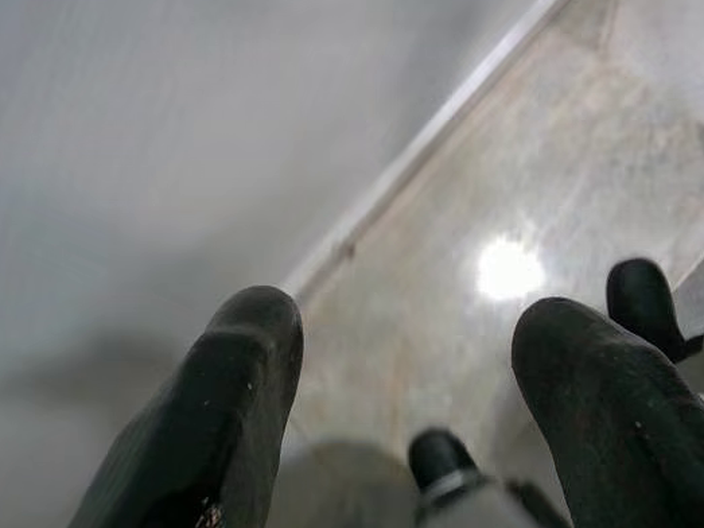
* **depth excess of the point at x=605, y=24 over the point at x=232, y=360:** 24.3 inches
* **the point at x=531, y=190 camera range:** 26.5 inches
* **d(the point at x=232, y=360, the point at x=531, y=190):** 25.8 inches
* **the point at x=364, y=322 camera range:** 26.4 inches
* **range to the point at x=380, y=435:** 25.9 inches
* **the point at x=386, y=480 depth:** 25.7 inches
